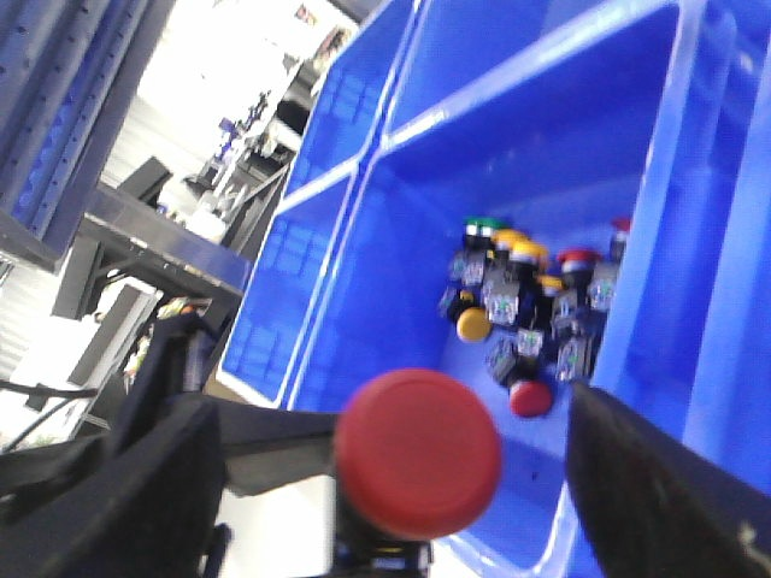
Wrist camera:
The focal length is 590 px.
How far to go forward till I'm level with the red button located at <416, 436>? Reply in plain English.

To be level with the red button located at <416, 436>, the gripper must still advance 0.020 m.

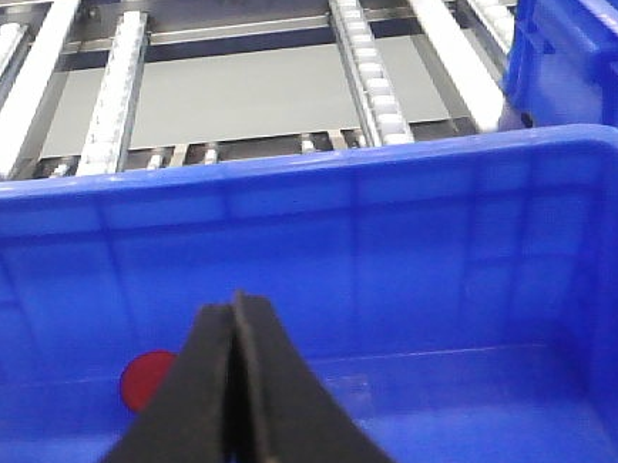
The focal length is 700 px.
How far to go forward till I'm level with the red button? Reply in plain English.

To be level with the red button, the gripper must still advance 0.216 m.

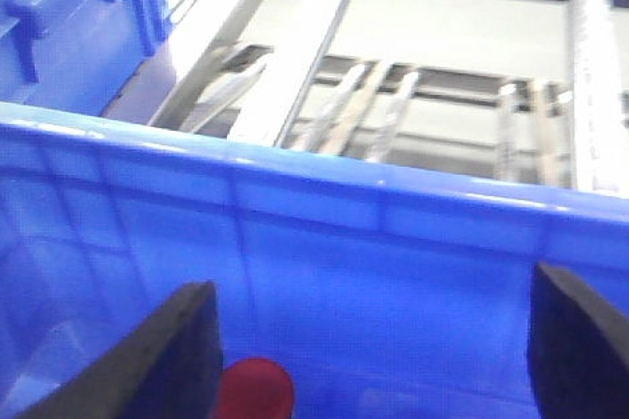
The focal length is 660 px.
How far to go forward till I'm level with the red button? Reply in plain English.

To be level with the red button, the gripper must still advance 0.144 m.

